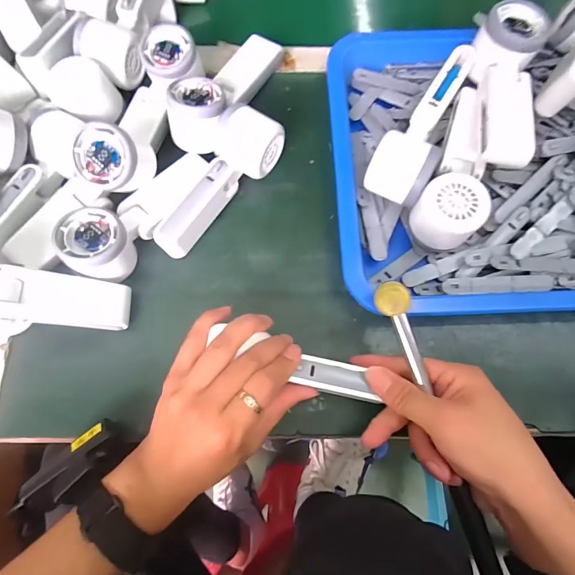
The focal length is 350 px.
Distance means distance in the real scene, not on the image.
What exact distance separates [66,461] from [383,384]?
246 millimetres

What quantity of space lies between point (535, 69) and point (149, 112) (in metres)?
0.418

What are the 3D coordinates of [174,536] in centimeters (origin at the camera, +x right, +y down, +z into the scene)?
(-16.7, 37.0, 52.7)

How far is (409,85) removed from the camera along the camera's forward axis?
0.405m

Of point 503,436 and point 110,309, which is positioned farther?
point 110,309

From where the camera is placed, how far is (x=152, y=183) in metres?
0.355

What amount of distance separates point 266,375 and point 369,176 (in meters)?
0.206

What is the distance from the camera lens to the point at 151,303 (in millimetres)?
347

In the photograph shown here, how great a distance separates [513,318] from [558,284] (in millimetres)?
49

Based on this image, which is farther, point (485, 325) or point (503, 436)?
point (485, 325)

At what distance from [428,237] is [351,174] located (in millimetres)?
96

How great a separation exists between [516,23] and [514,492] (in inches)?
15.77

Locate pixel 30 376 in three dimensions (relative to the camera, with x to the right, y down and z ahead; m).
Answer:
(-0.238, 0.083, 0.329)

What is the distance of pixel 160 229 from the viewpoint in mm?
322

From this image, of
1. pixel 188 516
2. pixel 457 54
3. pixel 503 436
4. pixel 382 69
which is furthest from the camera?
pixel 188 516

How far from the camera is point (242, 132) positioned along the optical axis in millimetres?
349

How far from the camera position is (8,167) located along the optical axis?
0.325 m

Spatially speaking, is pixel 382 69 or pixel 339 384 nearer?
pixel 339 384

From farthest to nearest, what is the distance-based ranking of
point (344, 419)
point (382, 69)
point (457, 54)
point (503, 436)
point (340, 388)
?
point (382, 69) > point (457, 54) > point (344, 419) > point (340, 388) > point (503, 436)

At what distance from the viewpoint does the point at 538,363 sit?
1.098 ft

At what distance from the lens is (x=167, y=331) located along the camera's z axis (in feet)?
1.119

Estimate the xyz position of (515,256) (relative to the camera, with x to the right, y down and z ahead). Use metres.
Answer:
(0.206, -0.028, 0.320)

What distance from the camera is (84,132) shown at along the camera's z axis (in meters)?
0.309
